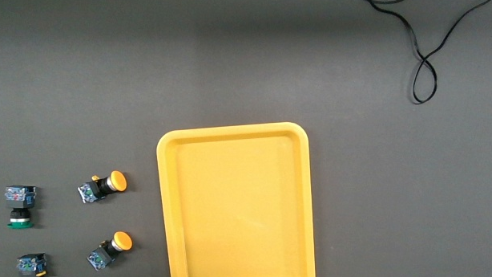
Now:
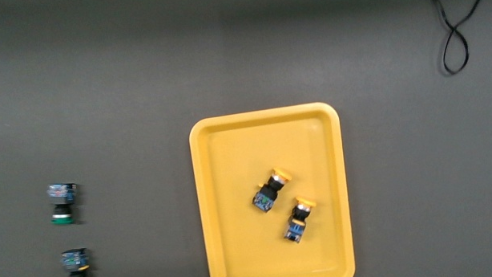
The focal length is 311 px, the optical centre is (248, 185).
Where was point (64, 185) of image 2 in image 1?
[24, 188]
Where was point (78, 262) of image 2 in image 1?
[35, 268]
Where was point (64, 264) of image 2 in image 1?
[20, 270]
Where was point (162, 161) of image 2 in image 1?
[128, 170]
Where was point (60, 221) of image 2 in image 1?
[17, 225]
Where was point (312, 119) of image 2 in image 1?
[282, 137]
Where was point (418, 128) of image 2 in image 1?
[385, 153]
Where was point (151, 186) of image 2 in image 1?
[115, 194]
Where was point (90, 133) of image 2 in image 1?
[54, 136]
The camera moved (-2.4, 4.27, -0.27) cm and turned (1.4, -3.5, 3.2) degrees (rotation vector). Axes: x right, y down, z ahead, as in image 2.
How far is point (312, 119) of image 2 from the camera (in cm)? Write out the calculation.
In image 1: (282, 137)
Lens distortion: small
With the camera's turn undone = (282, 137) rotated by (-1.4, 3.5, -3.2) degrees = (299, 142)
Shift in y = 142 - 119 = 23 px
Pixels from centre = 142 - 185 = -43 px
Depth = (focal length × move down - pixels from centre × move ahead) / shift = (311 × 4.27 - (-43) × (-0.27)) / 23 = (1327.97 - 11.61) / 23 = 1316.36 / 23 = 57.2 cm
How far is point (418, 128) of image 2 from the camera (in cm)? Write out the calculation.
In image 1: (385, 153)
Lens distortion: small
With the camera's turn undone = (385, 153) rotated by (-1.4, 3.5, -3.2) degrees = (406, 152)
Shift in y = 152 - 128 = 24 px
Pixels from centre = 152 - 185 = -33 px
Depth = (focal length × move down - pixels from centre × move ahead) / shift = (311 × 4.27 - (-33) × (-0.27)) / 24 = (1327.97 - 8.91) / 24 = 1319.06 / 24 = 55.0 cm
